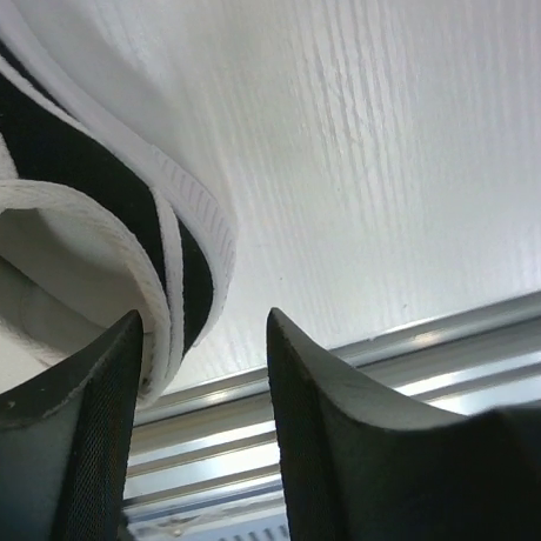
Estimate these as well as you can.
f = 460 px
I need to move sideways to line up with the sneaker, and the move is 3 in left.
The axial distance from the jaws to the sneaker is 2 in.
